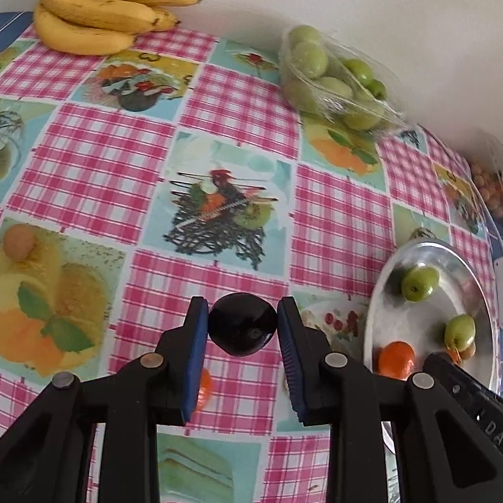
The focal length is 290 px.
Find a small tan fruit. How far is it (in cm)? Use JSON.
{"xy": [19, 241], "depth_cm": 16.8}
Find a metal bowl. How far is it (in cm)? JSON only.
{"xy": [384, 279], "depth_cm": 22.5}
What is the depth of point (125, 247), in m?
0.209
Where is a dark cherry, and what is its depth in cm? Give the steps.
Location: (242, 329)
Endpoints: (213, 305), (269, 342)
Size in the image = √((269 - 213)² + (342 - 305)²) = 67 px
Actual size ≈ 2.8 cm
Depth = focal length × actual size / size in the image = 290 × 2.8 / 67 = 12.1 cm
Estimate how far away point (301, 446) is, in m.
0.181
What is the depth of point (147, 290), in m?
0.202
